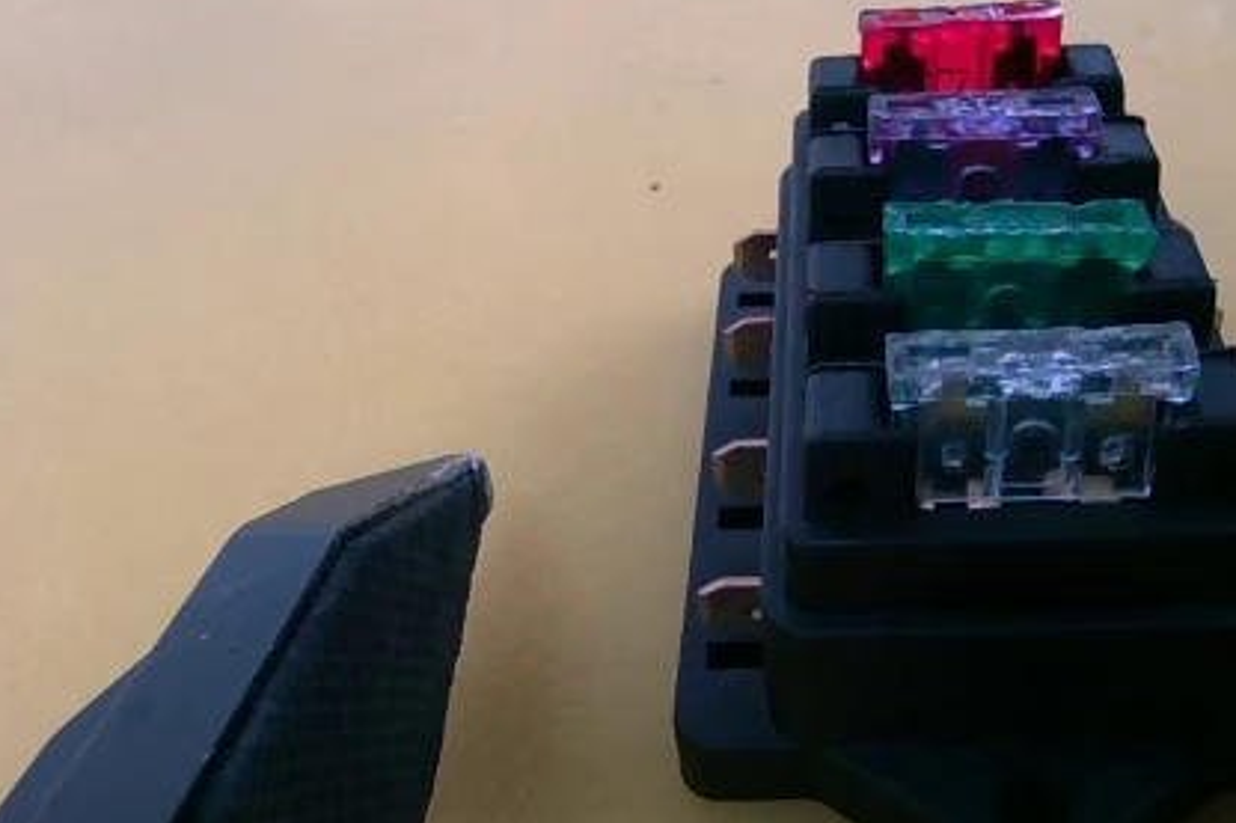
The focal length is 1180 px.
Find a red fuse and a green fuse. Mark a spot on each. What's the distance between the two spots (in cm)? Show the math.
Red fuse: pixel (1008, 43), depth ≈ 13.0 cm
Green fuse: pixel (970, 265), depth ≈ 9.9 cm
Gap in the image plane ≈ 3.0 cm
Depth gap = 13.0 - 9.9 = 3.1 cm
Distance = √(gap in the image plane² + depth gap²) = √(3.0² + 3.1²) = 4.3 cm
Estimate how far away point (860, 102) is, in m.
0.127
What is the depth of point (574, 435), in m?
0.132
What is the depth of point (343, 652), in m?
0.071
